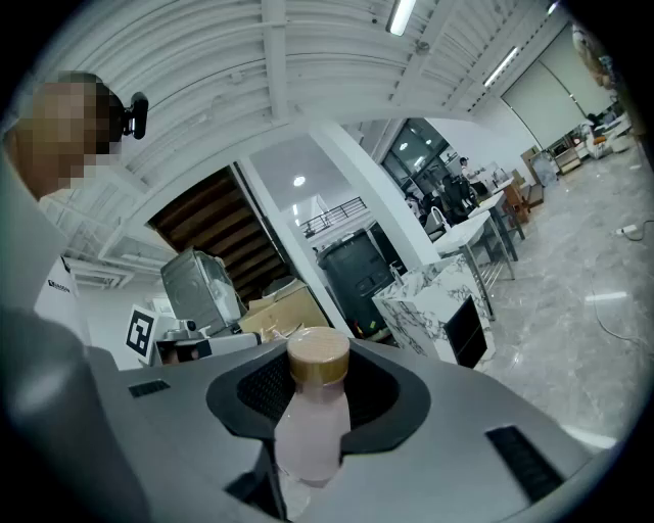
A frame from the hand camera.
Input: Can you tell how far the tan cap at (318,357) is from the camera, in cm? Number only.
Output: 8.0
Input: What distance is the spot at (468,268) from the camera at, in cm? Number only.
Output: 69.5
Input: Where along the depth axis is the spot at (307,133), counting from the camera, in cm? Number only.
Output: 152.7
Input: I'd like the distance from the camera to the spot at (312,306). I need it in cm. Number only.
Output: 100.5
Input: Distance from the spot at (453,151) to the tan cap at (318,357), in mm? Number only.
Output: 6826
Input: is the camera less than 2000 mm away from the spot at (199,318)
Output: Yep.
